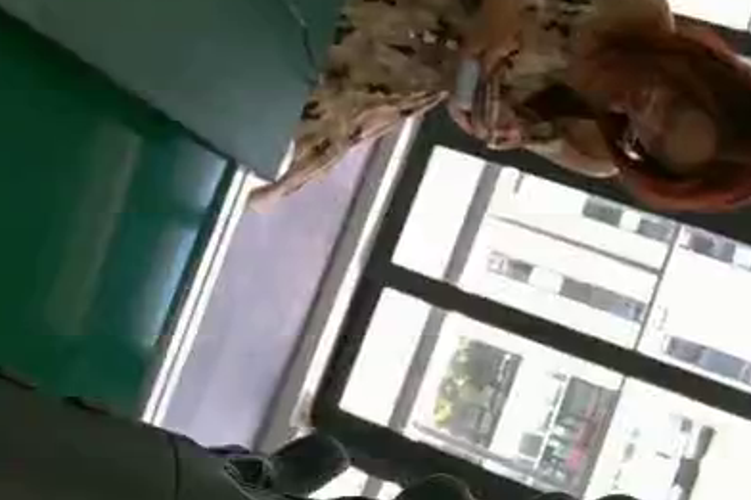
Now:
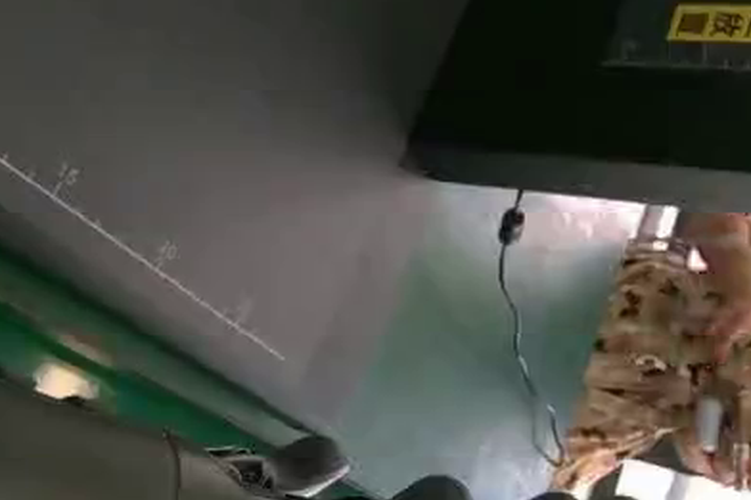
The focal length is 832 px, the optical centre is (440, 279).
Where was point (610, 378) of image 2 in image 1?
[398, 35]
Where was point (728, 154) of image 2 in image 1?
out of view
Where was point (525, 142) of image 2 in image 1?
out of view
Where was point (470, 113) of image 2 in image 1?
out of view
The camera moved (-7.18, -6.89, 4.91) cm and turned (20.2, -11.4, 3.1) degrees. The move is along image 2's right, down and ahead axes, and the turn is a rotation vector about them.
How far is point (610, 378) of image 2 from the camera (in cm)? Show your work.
In image 1: (398, 35)
Lens distortion: small
Corrected for the turn = (398, 35) rotated by (-20.2, 11.4, -3.1) degrees = (560, 333)
Shift in x = 560 - 610 = -50 px
Pixels from centre = 560 - 440 = 120 px
Depth = (focal length * move right - pixels from centre * move ahead) / shift = (832 * (-7.18) - 120 * 4.91) / (-50) = (-5973.76 - 589.2) / (-50) = -6562.96 / (-50) = 131.3 cm
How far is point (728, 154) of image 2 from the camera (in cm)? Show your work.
In image 1: out of view, so can't triangulate
Estimated depth ≈ 34.3 cm
